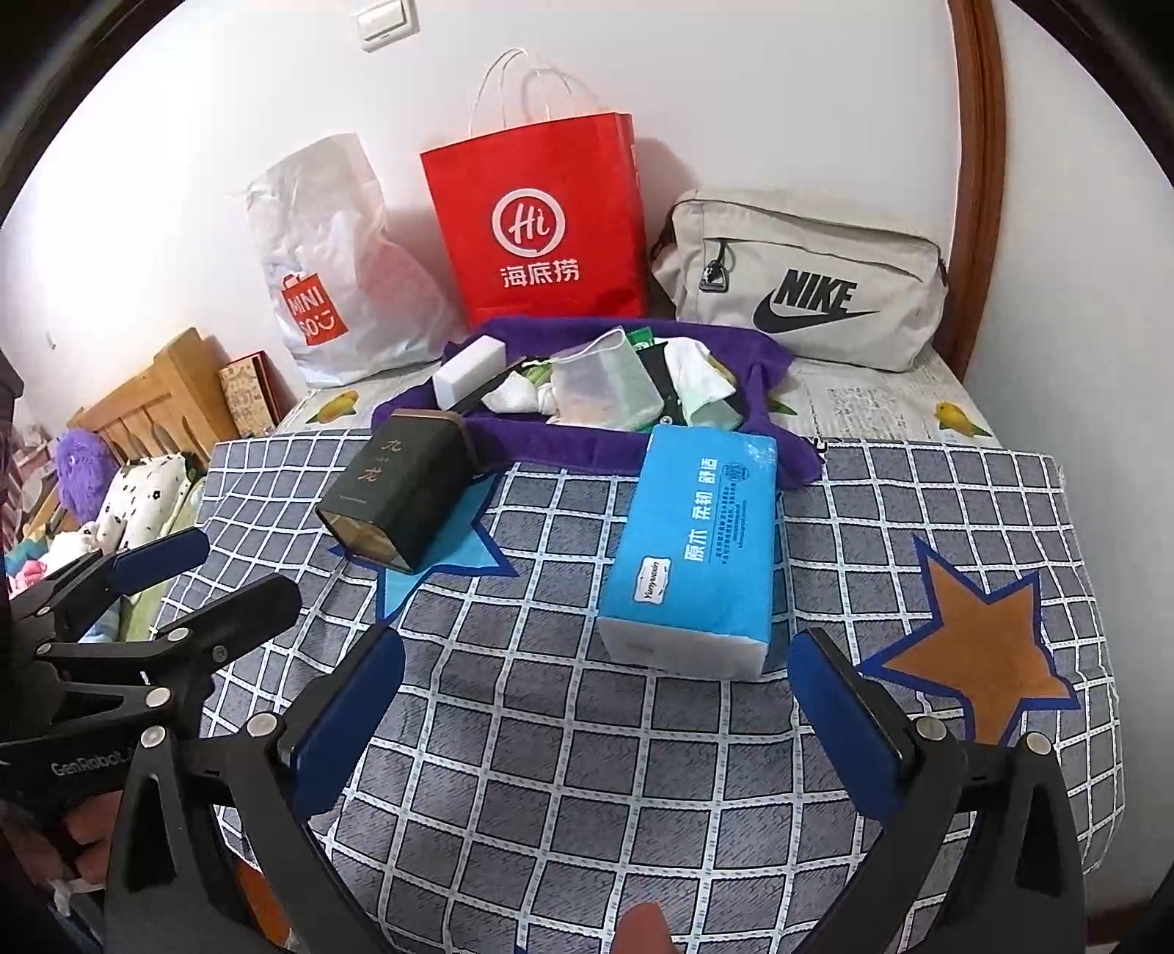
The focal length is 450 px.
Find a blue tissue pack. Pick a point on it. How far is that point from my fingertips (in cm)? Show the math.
Where the fingertips would meet: pixel (599, 623), depth ≈ 12.9 cm
Blue tissue pack: pixel (687, 597), depth ≈ 21.7 cm
Ahead = object depth − fingertip depth = 21.7 − 12.9 = 8.8 cm
Right of the fingertips ≈ 4.4 cm
Down from the fingertips ≈ 1.2 cm
Straight-line distance = √(ahead² + right² + down²) = √(8.8² + 4.4² + 1.2²) = 9.9 cm
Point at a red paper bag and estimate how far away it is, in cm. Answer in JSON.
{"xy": [540, 210], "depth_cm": 42.2}
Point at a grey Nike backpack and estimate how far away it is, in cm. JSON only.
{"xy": [833, 279], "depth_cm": 39.6}
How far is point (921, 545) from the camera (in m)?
0.275
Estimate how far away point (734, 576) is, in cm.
22.1
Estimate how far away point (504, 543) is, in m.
0.327
